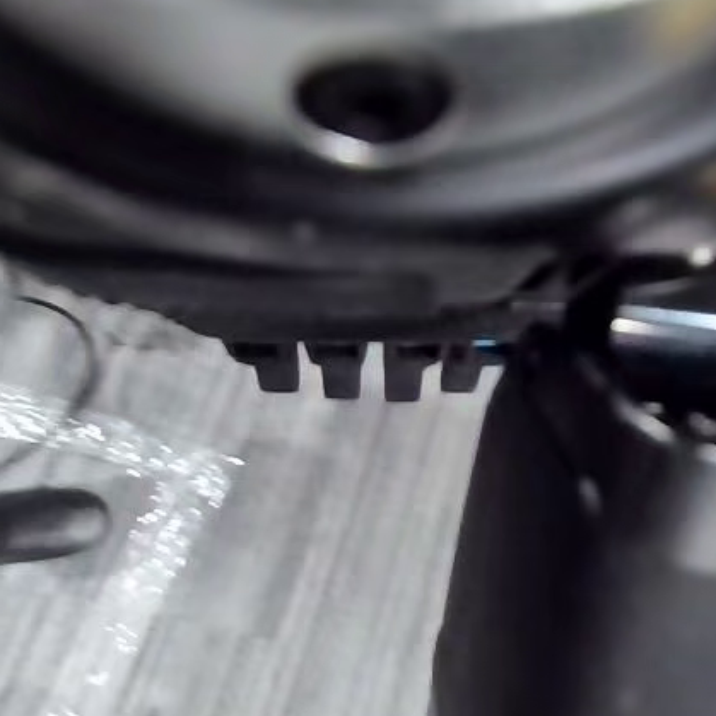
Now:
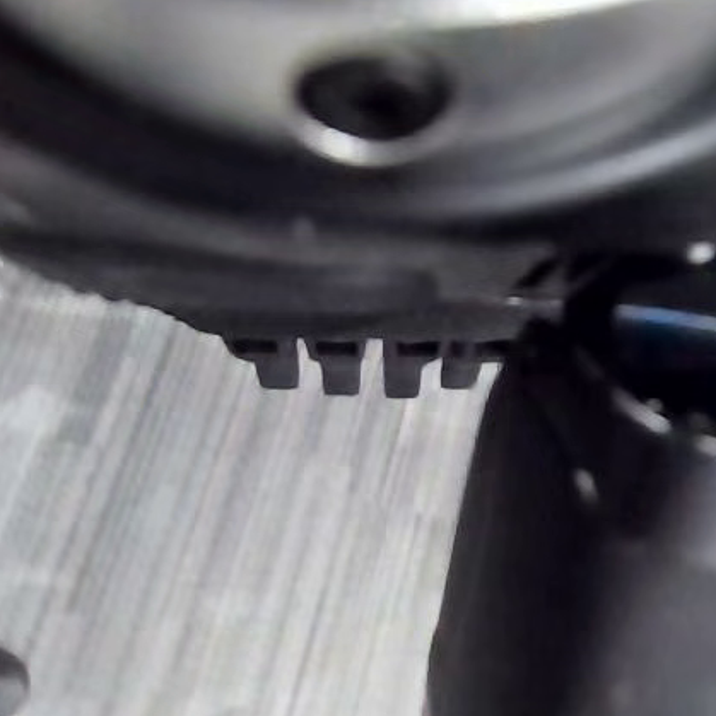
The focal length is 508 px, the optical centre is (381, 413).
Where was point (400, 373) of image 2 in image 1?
on the gripper
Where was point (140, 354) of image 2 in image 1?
[320, 551]
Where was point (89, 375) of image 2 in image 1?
[278, 572]
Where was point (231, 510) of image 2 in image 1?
[389, 709]
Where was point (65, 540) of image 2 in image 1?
out of view
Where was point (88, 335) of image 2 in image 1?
[280, 536]
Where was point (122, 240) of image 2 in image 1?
on the gripper
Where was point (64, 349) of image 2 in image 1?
[261, 549]
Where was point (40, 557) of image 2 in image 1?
out of view
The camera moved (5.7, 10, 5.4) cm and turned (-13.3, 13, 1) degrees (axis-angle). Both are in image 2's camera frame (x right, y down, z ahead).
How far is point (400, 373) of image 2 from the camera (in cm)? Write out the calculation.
Match in image 1: it moves with the camera, so can't triangulate
Depth ≈ 12.5 cm
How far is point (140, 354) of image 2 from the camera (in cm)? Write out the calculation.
Match in image 1: (320, 551)
Lens distortion: small
Without the rotation = (320, 551) rotated by (13.3, -13, -1) degrees = (203, 435)
Shift in y = 435 - 354 = 81 px
Pixels from centre = 435 - 413 = 22 px
Depth = (focal length · move down - pixels from centre · move ahead) / shift = (508 · 10 - 22 · 5.4) / 81 = (5080 - 118.8) / 81 = 4961.2 / 81 = 61.2 cm
